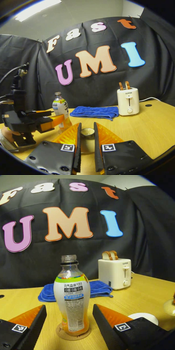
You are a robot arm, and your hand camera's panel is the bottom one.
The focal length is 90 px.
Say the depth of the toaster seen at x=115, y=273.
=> Around 0.396 m.
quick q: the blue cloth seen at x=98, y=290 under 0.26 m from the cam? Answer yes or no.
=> No.
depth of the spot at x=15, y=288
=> Around 0.451 m.
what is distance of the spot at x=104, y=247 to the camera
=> Around 0.684 m.
